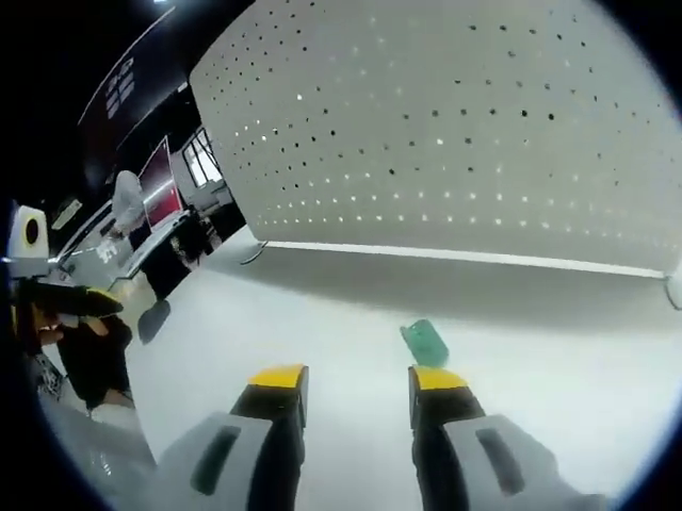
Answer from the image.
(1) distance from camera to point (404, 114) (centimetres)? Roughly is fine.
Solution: 16
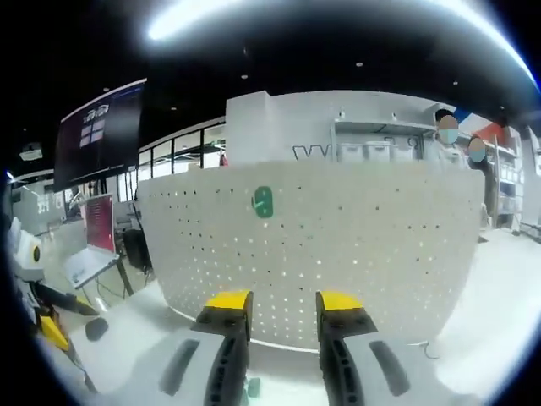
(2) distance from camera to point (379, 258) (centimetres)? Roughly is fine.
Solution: 22
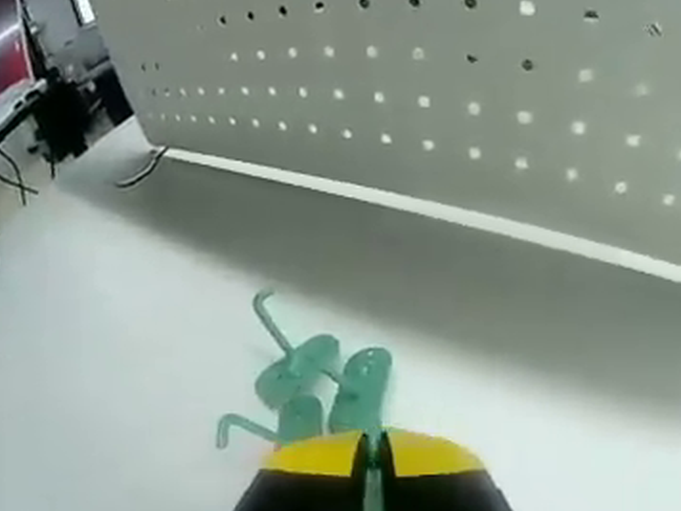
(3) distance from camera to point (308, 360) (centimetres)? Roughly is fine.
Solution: 18
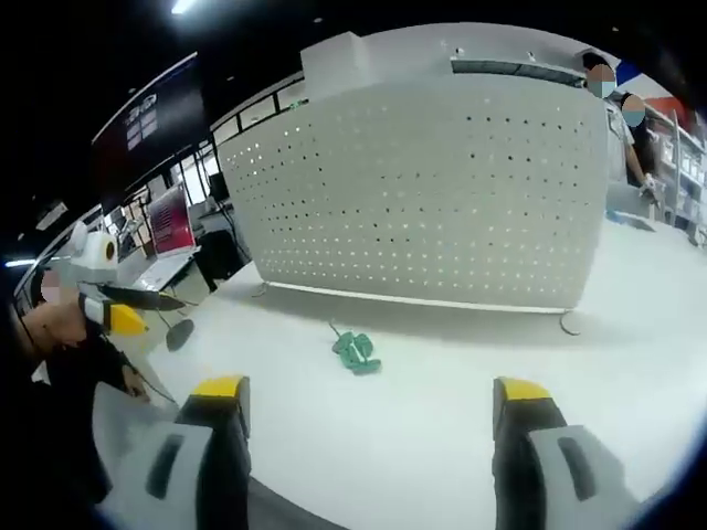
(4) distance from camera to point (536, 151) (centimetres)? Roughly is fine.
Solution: 22
